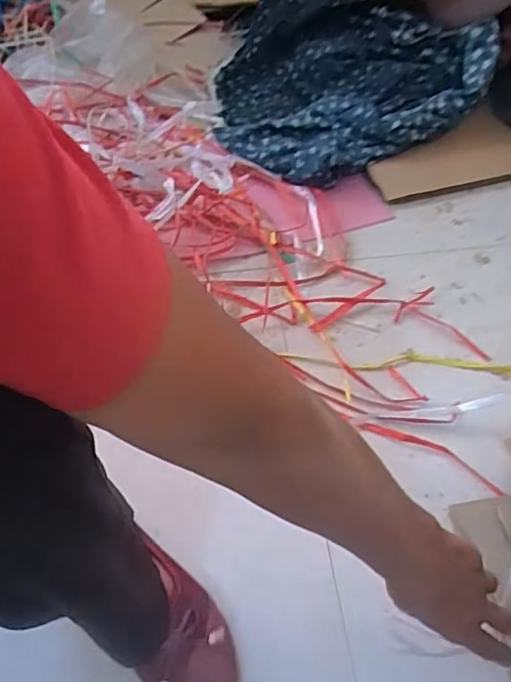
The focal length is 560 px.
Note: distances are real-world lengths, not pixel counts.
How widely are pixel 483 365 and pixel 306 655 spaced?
0.40 m

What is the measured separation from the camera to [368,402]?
0.68 m

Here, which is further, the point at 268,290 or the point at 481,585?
the point at 268,290

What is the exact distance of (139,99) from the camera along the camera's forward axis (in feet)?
3.31

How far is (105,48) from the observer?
3.317ft

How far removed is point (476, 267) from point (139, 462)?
550 mm

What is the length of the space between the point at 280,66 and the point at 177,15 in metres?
0.26

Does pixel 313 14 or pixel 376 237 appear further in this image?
pixel 313 14

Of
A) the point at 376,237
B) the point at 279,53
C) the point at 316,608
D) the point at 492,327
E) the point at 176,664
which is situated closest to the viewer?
the point at 176,664

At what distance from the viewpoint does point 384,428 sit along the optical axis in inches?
26.13

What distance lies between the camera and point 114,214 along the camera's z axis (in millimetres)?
190

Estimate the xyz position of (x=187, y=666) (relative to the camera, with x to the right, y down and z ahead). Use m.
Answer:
(-0.059, 0.282, 0.482)

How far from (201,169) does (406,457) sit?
574mm

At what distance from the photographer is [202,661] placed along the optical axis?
48.4 centimetres

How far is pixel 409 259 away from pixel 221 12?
70.3 cm

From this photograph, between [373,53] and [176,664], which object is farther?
[373,53]

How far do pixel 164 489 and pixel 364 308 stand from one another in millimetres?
360

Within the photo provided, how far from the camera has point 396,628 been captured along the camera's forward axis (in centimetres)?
53.1

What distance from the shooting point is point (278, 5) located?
1175mm

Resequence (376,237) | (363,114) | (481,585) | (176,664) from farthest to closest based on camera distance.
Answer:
(363,114), (376,237), (176,664), (481,585)

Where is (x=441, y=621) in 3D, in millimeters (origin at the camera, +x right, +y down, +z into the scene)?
(139, 211, 423)

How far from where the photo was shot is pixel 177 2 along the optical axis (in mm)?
1152

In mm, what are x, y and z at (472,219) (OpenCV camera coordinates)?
(334, -187, 882)
